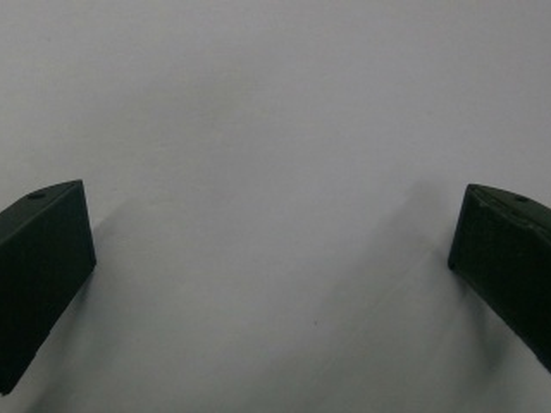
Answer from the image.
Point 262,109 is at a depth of 0.118 metres.
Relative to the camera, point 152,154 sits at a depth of 0.109 metres.
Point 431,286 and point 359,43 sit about 0.085 metres from each other.
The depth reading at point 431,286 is 0.100 metres.
